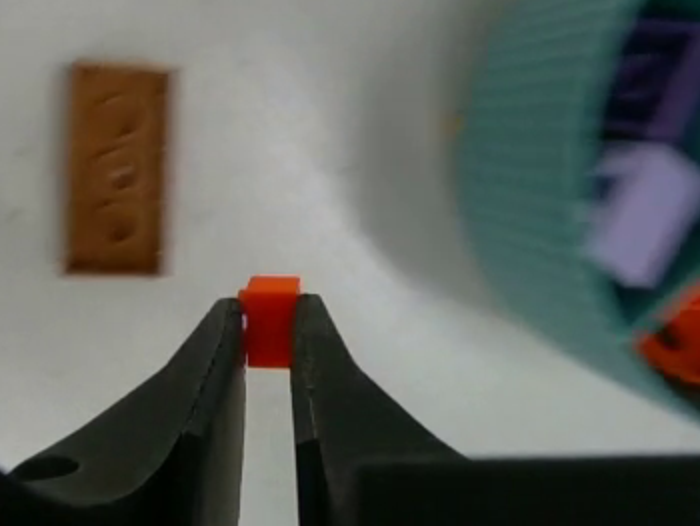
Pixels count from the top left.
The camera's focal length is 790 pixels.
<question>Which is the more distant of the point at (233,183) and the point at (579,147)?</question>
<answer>the point at (233,183)</answer>
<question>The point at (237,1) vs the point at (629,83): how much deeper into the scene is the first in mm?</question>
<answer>around 35 millimeters</answer>
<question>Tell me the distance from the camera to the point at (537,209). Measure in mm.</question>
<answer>around 204 millimeters</answer>
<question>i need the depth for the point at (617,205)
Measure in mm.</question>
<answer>around 192 millimeters</answer>
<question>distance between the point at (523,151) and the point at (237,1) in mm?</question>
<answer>around 103 millimeters</answer>
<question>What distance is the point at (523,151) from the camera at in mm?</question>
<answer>around 207 millimeters</answer>
